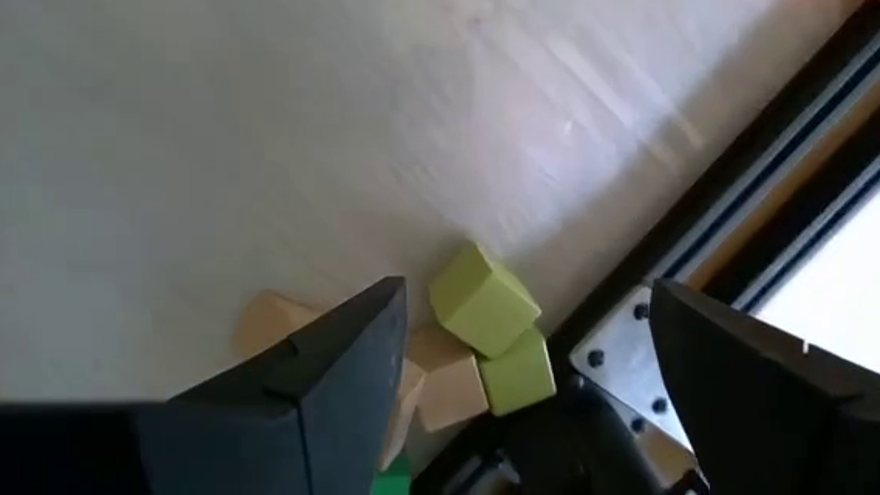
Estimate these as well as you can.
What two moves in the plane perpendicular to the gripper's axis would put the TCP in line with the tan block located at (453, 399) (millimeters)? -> Go 23 millimeters to the left and 91 millimeters down.
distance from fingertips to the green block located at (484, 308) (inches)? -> About 3.5 inches straight-line.
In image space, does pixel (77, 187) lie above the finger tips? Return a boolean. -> True.
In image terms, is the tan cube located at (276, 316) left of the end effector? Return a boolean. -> True
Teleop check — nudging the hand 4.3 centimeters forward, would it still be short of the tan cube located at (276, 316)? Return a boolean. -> True
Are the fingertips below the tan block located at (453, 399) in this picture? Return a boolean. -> False.
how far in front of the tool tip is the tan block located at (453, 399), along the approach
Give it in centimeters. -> 7.5 centimeters along the approach axis.
